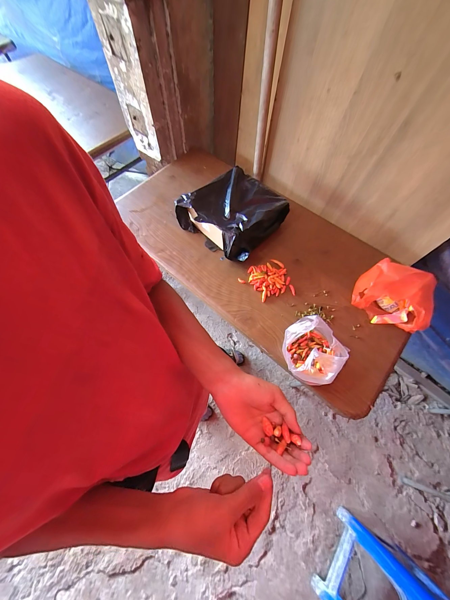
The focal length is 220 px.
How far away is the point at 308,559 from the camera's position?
3.324 feet

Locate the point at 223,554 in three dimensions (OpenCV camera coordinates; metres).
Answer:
(-0.002, 0.265, 0.230)

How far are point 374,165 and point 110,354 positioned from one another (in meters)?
1.016

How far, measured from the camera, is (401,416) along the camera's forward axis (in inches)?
50.19

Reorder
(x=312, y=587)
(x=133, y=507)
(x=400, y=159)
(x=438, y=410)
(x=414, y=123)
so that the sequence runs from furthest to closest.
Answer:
(x=438, y=410)
(x=312, y=587)
(x=400, y=159)
(x=414, y=123)
(x=133, y=507)

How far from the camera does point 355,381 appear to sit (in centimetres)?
65.9

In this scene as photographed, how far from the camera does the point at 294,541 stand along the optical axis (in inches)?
41.16

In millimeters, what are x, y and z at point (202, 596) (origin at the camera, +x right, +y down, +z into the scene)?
(-99, 1290, 963)

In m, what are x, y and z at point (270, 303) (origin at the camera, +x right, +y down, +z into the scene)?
(0.158, 0.011, 0.770)

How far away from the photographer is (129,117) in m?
0.983

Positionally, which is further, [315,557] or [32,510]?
[315,557]

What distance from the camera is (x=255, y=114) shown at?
0.913m

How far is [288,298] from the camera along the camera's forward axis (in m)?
0.777

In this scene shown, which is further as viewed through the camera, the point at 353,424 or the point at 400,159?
the point at 353,424

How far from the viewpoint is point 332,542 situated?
104.7 cm

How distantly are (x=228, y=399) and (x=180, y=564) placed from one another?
1.309 metres

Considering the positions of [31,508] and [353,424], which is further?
[353,424]

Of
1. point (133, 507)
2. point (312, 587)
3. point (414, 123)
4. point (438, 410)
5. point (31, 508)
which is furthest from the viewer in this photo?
point (438, 410)

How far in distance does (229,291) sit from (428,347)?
1192 millimetres

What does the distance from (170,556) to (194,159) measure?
6.153 feet

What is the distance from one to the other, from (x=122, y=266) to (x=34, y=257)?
9.4 centimetres

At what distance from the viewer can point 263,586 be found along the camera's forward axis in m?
0.983

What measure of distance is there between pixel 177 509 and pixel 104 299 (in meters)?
0.242
